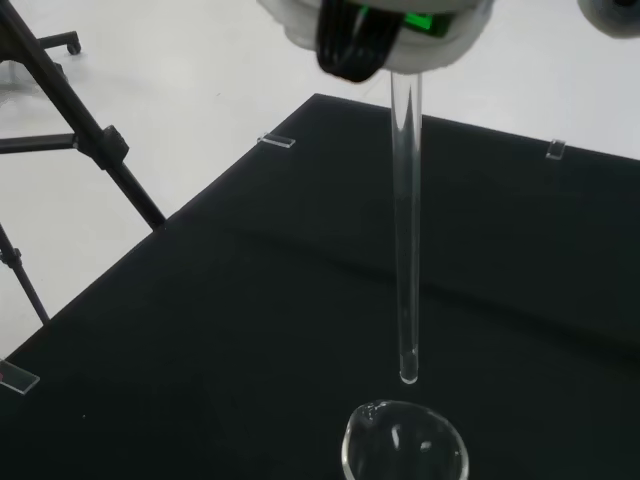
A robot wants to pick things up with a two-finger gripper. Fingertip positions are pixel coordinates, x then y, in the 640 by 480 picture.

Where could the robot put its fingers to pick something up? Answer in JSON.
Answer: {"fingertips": [[380, 150], [425, 166]]}

